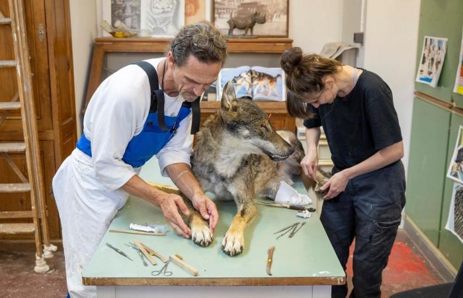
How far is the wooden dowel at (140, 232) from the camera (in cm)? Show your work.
Opposite edges: (108, 230), (165, 234)
True span across the view ≈ 23.9 cm
Span in pixels = √((165 - 108)² + (234 - 230)²) = 57 px
Focal length ≈ 500 px
Distance from the camera = focal length × true span / span in pixels = 500 × 23.9 / 57 = 209.6 cm
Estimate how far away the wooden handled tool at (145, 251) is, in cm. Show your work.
Opposite edges: (135, 241), (155, 265)
True span across the view ≈ 11.9 cm
Span in pixels = √((155 - 135)² + (265 - 241)²) = 31 px
Distance from the camera = focal length × true span / span in pixels = 500 × 11.9 / 31 = 191.9 cm
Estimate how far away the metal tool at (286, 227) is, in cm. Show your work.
Opposite edges: (273, 234), (299, 222)
True span across the view ≈ 12.2 cm
Span in pixels = √((299 - 273)² + (234 - 222)²) = 29 px
Distance from the camera = focal length × true span / span in pixels = 500 × 12.2 / 29 = 210.3 cm
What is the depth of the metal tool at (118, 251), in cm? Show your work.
Opposite edges: (105, 242), (133, 260)
True span across the view ≈ 12.4 cm
Span in pixels = √((133 - 105)² + (260 - 242)²) = 33 px
Distance from the camera = focal length × true span / span in pixels = 500 × 12.4 / 33 = 187.9 cm
